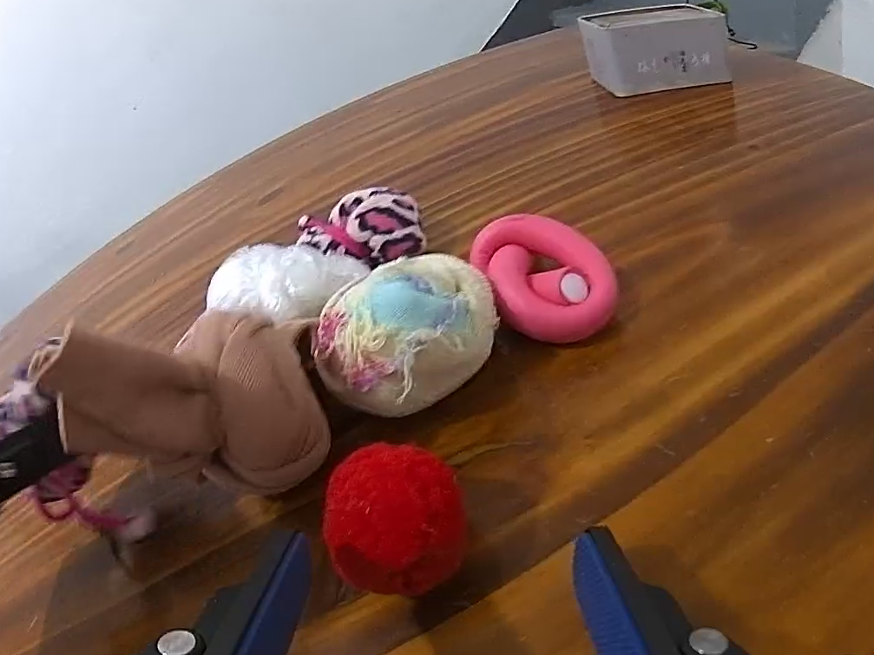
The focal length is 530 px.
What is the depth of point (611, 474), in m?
0.15
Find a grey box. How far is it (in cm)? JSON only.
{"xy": [656, 52], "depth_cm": 31.4}
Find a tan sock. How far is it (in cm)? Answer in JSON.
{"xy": [244, 408], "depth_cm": 15.3}
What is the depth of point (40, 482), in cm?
15.0
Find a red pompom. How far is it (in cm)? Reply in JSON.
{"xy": [396, 516], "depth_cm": 12.3}
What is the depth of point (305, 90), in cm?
147.7
